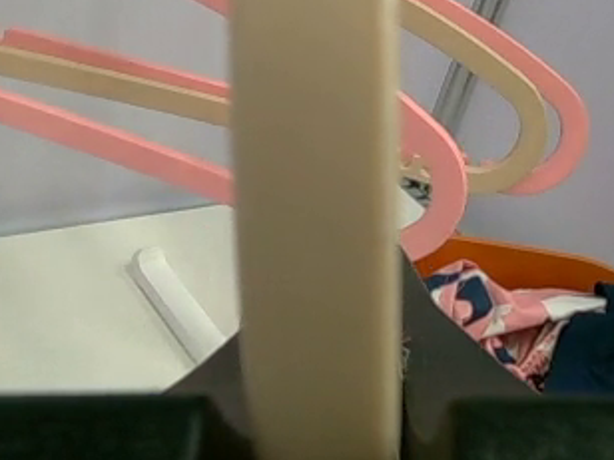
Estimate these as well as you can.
(1) Can you tell how far the spot at (319, 182) is from the camera?
a: 123 millimeters b: 57 millimeters
Solution: b: 57 millimeters
(2) The spot at (613, 243) or the spot at (457, 124), which one's closer?
a: the spot at (457, 124) b: the spot at (613, 243)
Solution: b: the spot at (613, 243)
(3) The spot at (319, 182) and the spot at (52, 345): distance?
a: 147 millimeters b: 693 millimeters c: 413 millimeters d: 246 millimeters
Solution: b: 693 millimeters
(4) How far does the spot at (52, 345) lie from the point of view of this shot?
a: 706 millimeters b: 1197 millimeters c: 416 millimeters d: 245 millimeters
Solution: a: 706 millimeters
